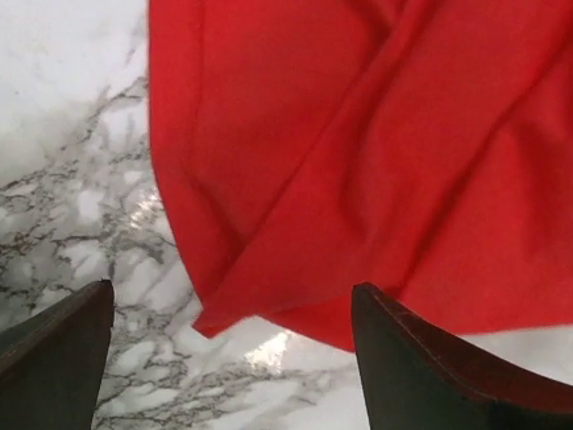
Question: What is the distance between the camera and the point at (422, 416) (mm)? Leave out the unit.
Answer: 89

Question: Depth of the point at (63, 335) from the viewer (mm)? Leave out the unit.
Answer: 106

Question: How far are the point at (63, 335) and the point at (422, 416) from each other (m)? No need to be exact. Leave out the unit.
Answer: 0.07

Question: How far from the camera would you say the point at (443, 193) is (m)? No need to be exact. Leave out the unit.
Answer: 0.19

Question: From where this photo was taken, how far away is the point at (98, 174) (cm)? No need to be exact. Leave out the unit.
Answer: 21

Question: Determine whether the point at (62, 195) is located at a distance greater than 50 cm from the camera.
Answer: No

